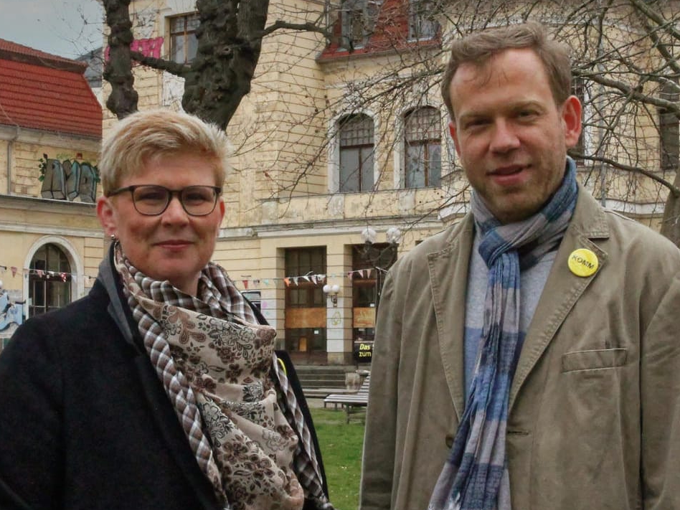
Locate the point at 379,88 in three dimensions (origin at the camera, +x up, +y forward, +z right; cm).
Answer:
(139, 1110, 33)

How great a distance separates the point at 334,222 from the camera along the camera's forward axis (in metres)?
38.0

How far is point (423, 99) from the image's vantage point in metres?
11.3

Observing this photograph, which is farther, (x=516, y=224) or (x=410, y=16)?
(x=410, y=16)

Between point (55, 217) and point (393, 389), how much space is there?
37.7 metres

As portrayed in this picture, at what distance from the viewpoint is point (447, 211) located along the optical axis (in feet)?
64.7

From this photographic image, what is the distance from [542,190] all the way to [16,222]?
122 ft

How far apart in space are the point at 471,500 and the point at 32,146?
38314mm

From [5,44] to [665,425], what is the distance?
43047mm

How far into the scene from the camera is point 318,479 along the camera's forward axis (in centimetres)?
321

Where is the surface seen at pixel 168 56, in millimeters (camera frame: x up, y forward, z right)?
(5601, 37653, -4821)

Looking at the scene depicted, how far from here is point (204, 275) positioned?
324cm

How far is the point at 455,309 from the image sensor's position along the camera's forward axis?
3.04 meters

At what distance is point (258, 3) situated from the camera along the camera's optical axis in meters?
7.14

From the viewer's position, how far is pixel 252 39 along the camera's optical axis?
702 centimetres

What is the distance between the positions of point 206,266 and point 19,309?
36.3 meters

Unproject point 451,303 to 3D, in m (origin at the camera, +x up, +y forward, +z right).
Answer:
(-0.11, 3.06, 0.25)

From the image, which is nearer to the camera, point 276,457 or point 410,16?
point 276,457

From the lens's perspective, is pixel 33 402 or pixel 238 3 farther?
pixel 238 3

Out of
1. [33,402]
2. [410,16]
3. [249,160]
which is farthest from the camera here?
[249,160]

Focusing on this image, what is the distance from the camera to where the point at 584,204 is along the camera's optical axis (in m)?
3.04

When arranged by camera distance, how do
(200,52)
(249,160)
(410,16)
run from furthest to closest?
(249,160), (410,16), (200,52)

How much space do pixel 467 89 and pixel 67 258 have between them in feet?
127
